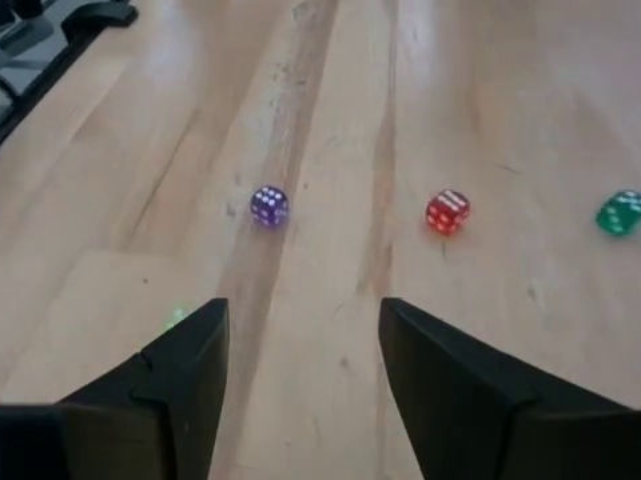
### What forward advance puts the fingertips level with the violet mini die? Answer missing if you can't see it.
0.097 m

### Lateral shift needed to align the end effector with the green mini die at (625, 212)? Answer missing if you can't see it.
0.144 m right

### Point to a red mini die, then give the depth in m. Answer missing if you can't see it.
(446, 211), 0.191 m

